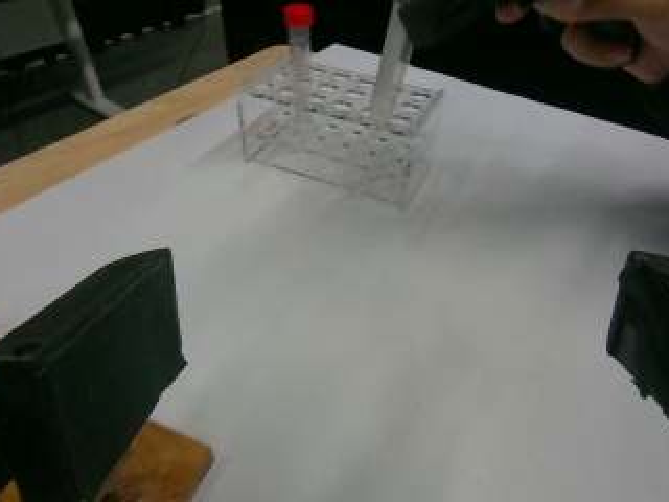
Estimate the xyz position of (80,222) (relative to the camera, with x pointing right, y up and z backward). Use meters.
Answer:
(-0.193, 0.021, -0.351)

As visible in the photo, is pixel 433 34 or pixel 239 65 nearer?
pixel 433 34

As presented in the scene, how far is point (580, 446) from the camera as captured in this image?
9.16 inches

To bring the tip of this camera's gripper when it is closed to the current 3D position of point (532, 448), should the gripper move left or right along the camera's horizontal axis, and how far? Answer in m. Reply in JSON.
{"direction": "right", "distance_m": 0.089}

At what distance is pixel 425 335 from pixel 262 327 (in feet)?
0.336

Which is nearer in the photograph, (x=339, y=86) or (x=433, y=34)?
(x=433, y=34)

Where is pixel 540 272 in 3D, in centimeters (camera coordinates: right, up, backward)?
(15.0, -1.6, -32.5)

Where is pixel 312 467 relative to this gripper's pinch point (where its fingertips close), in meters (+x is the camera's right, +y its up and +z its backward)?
(-0.025, -0.100, -0.112)

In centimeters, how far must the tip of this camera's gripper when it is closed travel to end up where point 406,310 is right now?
19.2

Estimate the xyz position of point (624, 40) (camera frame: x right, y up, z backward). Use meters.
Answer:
(0.168, 0.122, -0.256)

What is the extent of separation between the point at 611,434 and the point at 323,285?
0.190 m

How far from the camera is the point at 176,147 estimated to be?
431 mm

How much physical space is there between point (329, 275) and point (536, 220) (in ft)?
0.596

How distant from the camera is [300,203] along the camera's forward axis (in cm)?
37.7

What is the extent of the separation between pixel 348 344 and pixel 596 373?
0.150 m

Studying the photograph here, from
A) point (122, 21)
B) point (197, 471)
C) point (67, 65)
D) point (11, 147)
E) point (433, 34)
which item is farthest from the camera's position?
point (122, 21)

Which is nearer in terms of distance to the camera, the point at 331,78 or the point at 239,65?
the point at 331,78

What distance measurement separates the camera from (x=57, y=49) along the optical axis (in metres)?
1.972

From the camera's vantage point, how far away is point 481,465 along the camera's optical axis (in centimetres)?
22.6

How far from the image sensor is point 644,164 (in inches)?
17.05

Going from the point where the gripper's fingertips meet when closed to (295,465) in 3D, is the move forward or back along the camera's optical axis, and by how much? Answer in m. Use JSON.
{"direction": "forward", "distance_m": 0.113}

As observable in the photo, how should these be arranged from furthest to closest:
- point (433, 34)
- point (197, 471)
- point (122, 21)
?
1. point (122, 21)
2. point (433, 34)
3. point (197, 471)

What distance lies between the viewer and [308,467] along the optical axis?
0.225 meters

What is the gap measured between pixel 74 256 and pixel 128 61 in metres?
2.076

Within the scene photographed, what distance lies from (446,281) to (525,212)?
0.373 ft

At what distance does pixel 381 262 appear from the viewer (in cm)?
33.1

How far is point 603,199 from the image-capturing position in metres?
0.390
